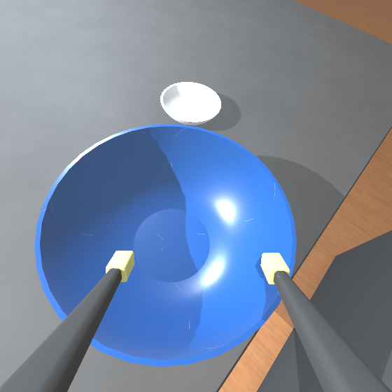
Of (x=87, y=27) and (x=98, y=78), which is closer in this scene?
(x=98, y=78)

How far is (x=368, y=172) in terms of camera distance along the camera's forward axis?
1.344 metres

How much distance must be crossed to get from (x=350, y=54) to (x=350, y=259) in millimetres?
744

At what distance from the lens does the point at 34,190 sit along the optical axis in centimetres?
24.3

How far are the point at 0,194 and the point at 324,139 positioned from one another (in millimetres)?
402

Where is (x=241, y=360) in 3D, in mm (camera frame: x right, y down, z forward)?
(159, 579, 817)

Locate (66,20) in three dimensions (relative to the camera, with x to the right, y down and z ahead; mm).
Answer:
(-236, -319, 421)

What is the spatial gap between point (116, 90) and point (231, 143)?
0.221m

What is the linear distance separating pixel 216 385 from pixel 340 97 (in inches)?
17.17

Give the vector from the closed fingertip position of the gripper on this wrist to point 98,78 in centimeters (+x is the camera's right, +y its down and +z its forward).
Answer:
(-14.7, -20.9, 22.2)

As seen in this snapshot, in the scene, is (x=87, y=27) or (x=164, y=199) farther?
(x=87, y=27)

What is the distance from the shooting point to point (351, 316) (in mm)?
636

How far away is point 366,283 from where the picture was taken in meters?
0.687

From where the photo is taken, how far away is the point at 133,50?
39.4cm

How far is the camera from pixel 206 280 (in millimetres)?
208

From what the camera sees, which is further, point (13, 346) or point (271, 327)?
point (271, 327)

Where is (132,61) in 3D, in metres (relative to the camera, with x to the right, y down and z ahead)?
(-0.105, -0.220, 0.378)

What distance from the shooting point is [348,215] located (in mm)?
1178

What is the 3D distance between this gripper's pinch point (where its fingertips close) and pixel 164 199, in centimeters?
13.0

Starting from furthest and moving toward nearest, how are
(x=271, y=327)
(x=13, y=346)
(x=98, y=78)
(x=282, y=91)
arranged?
(x=271, y=327)
(x=282, y=91)
(x=98, y=78)
(x=13, y=346)

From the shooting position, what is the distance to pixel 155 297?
0.642ft

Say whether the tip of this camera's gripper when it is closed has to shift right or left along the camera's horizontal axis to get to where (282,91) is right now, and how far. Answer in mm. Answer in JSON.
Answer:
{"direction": "right", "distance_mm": 141}

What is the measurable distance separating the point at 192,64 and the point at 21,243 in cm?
35.7

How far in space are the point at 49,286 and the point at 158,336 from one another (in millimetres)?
76

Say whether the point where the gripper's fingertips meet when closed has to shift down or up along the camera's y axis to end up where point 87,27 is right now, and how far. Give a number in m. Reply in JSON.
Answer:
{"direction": "up", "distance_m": 0.338}

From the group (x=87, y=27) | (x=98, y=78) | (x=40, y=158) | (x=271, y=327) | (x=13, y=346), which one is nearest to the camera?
(x=13, y=346)

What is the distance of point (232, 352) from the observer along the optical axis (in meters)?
0.188
